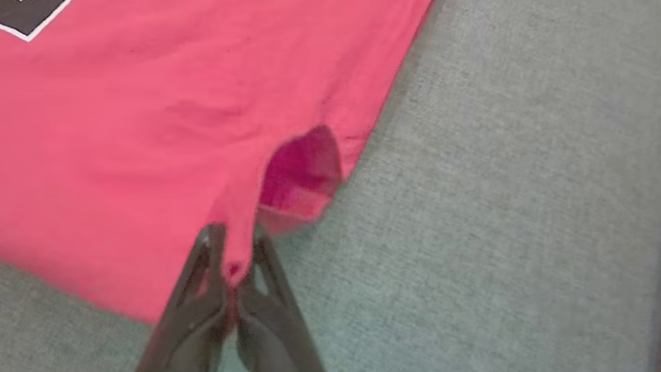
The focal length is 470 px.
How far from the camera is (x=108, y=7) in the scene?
184mm

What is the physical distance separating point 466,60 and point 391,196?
7.3 centimetres

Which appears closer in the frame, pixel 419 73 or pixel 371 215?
pixel 371 215

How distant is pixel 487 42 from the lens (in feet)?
0.72

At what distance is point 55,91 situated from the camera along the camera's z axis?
0.535 ft

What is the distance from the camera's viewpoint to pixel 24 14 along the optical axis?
0.17 metres

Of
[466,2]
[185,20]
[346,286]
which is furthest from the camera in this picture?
[466,2]

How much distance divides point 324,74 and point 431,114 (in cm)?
4.5

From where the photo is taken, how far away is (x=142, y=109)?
0.545 ft

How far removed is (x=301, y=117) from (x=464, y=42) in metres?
0.09

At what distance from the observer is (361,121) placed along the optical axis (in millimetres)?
185

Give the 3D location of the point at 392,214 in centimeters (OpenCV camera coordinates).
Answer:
(2.2, 1.1, 17.9)

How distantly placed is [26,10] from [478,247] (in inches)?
8.01

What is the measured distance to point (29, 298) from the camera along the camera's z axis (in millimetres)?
141

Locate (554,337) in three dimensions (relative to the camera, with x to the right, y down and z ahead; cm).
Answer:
(7.5, 5.2, 17.4)

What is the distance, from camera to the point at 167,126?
165 mm

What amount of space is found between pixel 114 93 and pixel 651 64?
0.23m

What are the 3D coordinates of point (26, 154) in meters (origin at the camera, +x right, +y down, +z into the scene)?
(-0.108, -0.012, 0.149)

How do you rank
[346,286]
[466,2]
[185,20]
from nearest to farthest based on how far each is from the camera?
1. [346,286]
2. [185,20]
3. [466,2]

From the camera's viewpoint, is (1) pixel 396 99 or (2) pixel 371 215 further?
(1) pixel 396 99

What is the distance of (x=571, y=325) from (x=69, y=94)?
0.654 feet

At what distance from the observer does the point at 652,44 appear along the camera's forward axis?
9.58 inches
